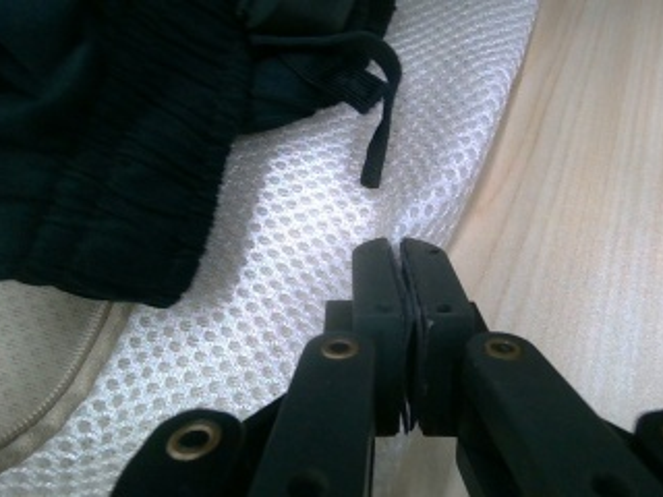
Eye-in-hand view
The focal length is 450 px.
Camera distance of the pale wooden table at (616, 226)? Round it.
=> Somewhere near 12 cm.
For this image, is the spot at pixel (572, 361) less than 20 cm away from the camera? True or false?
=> true
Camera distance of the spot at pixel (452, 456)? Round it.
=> Its depth is about 9 cm.
